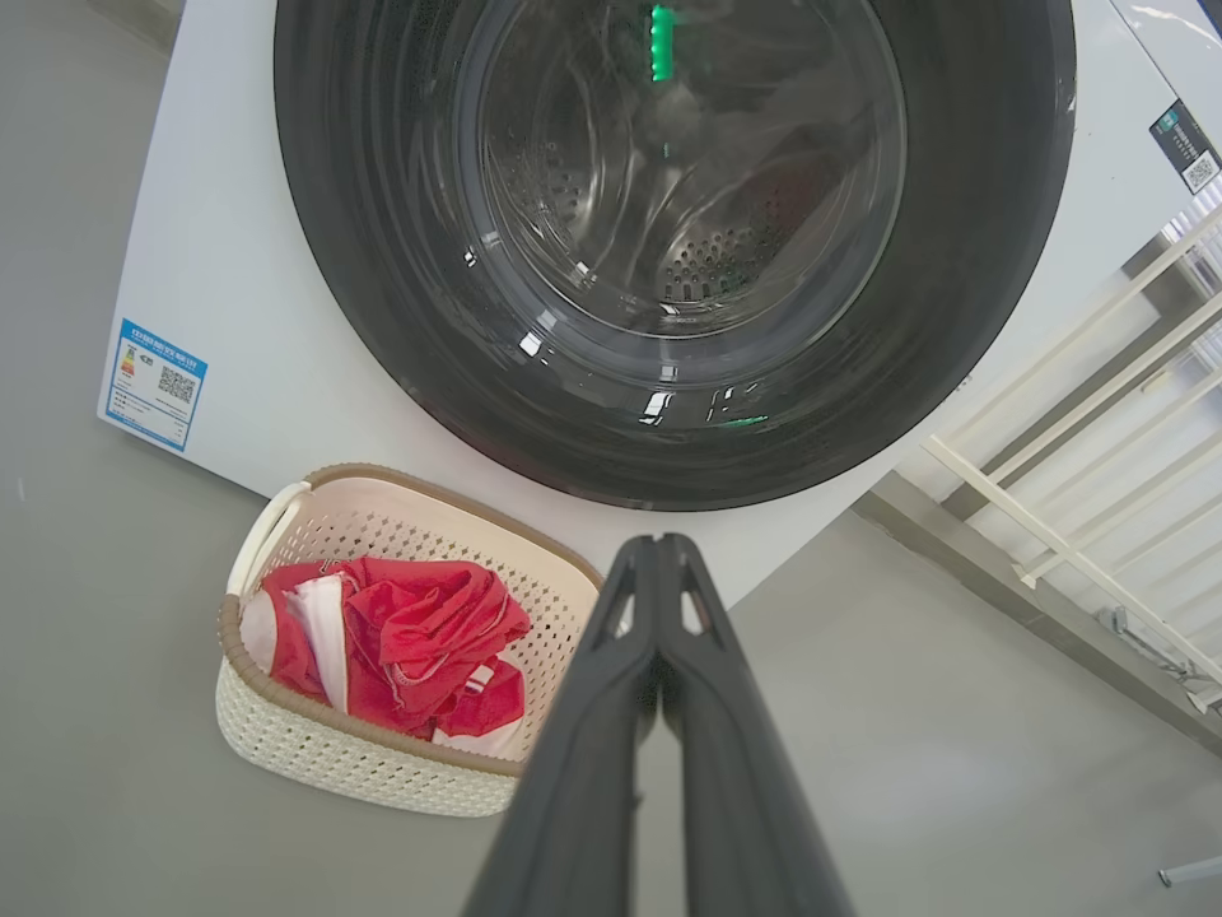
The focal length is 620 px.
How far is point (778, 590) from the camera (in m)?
1.13
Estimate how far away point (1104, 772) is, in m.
1.53
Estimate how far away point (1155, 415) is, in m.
1.71
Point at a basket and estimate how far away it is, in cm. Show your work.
Position in the image: (357, 511)
Opposite edges: (326, 789), (453, 493)
Apparent size = √((453 − 326)² + (789 − 493)²) = 322 px
True size ≈ 25.8 cm
Distance = focal length × true size ÷ apparent size = 620 × 25.8 ÷ 322 = 49.7 cm
